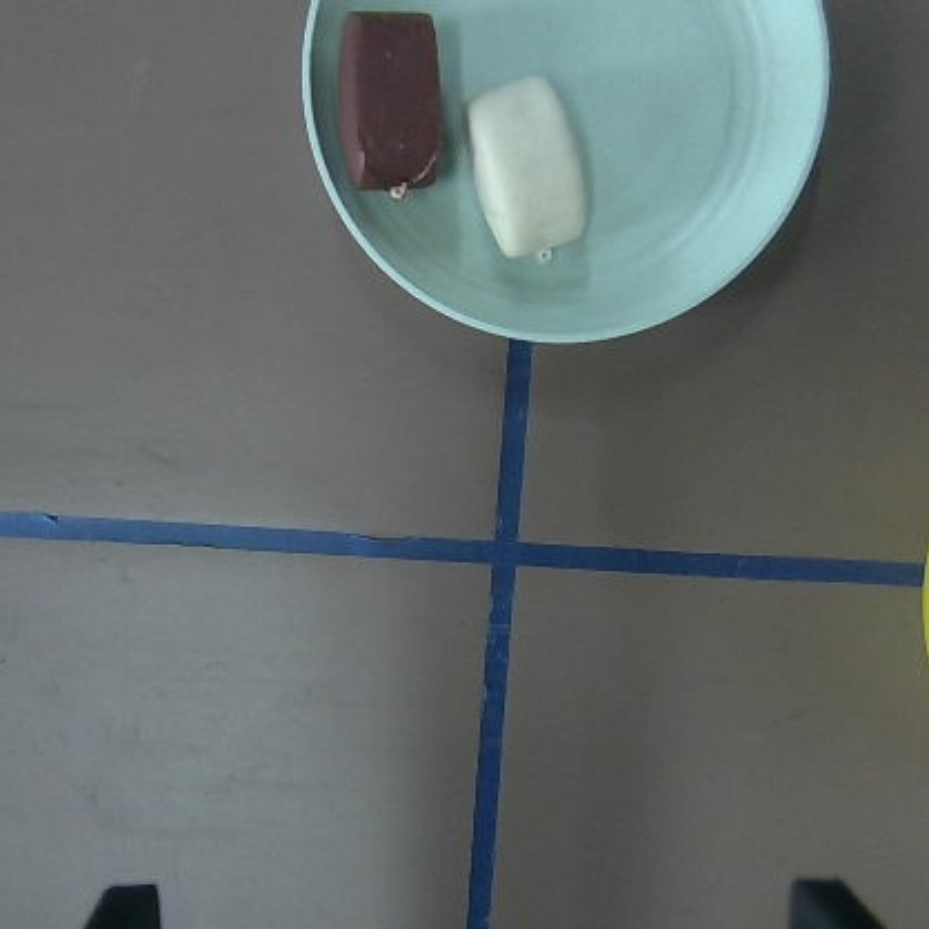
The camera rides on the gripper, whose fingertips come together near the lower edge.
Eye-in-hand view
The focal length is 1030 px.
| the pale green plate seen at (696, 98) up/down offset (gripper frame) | up 0.20 meters |
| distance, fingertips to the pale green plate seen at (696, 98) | 0.36 meters |
